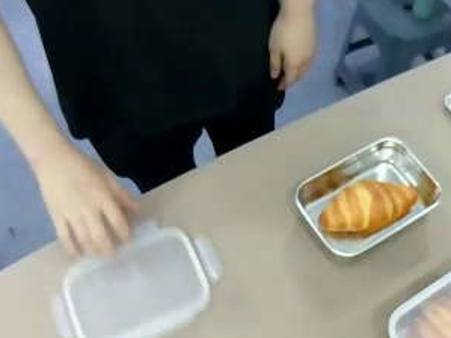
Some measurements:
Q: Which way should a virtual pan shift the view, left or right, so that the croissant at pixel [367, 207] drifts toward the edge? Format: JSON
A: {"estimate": "left"}
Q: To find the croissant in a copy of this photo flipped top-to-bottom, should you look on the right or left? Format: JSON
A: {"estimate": "right"}
